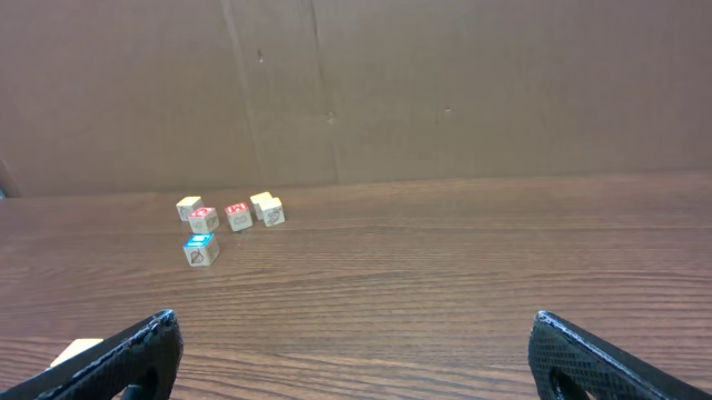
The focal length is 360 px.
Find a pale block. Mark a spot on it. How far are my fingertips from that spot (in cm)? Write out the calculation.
Where the fingertips would meet: pixel (352, 331), depth ≈ 9.5 cm
Pale block: pixel (204, 218), depth ≈ 53.0 cm
Ahead = object depth − fingertip depth = 53.0 − 9.5 = 43.5 cm
Right of the fingertips ≈ -21.9 cm
Down from the fingertips ≈ -0.6 cm
Distance = √(ahead² + right² + down²) = √(43.5² + (-21.9)² + (-0.6)²) = 48.7 cm
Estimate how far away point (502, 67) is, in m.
0.524
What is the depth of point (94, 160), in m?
0.746
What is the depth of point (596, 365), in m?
0.069
